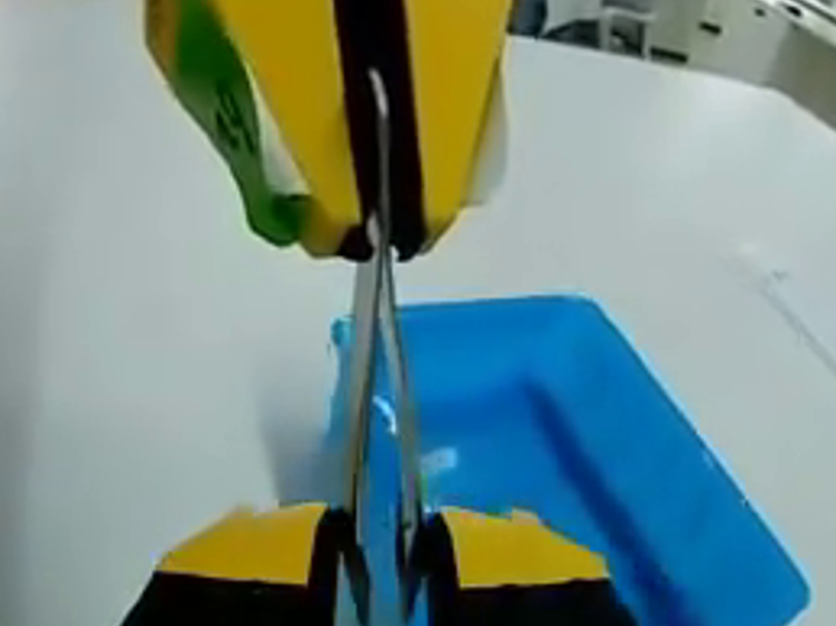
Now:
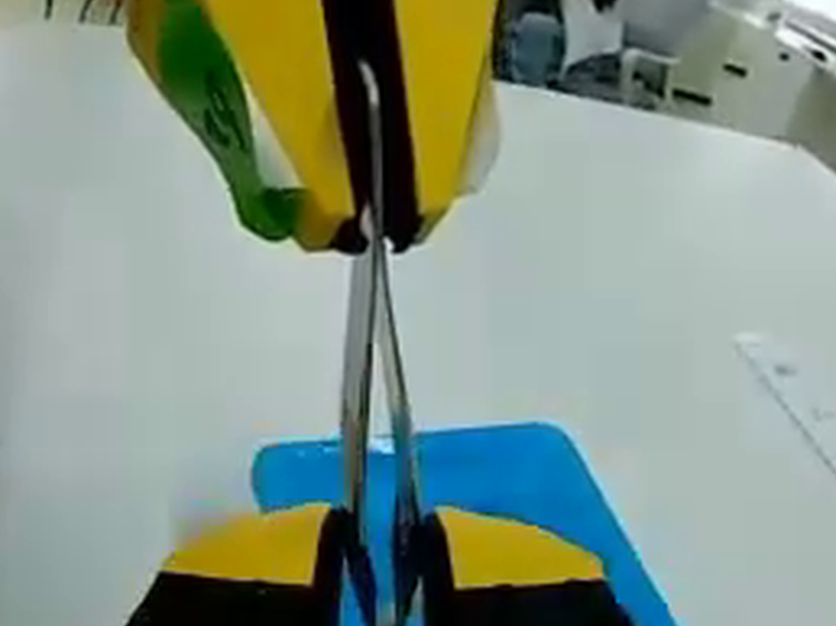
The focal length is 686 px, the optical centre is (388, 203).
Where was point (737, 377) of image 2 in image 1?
[736, 283]
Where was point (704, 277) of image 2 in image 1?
[698, 199]
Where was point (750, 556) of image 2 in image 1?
[765, 430]
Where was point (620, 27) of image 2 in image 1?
out of view
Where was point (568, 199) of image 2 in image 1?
[568, 132]
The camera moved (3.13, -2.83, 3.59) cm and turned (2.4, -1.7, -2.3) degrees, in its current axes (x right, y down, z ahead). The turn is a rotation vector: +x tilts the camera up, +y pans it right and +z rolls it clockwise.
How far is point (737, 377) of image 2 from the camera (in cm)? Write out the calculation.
Match in image 1: (736, 283)
Lens distortion: too large to triangulate
Estimated depth ≈ 39.9 cm
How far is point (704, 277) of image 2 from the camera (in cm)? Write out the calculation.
Match in image 1: (698, 199)
Lens distortion: too large to triangulate
Estimated depth ≈ 50.8 cm
